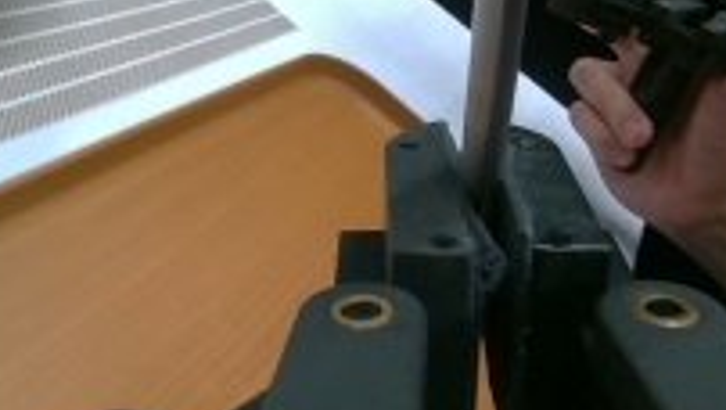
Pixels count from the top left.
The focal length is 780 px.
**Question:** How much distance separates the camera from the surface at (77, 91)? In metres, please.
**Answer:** The surface at (77, 91) sits about 0.285 metres away.

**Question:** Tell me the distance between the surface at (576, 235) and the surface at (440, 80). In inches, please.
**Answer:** approx 16.3 inches

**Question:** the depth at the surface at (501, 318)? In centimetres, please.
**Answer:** Somewhere near 9.0 centimetres.

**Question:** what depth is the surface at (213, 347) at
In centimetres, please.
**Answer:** Its depth is about 23.2 centimetres.

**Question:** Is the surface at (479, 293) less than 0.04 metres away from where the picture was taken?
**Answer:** no

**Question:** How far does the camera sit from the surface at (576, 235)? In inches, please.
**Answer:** About 3.2 inches from the camera.

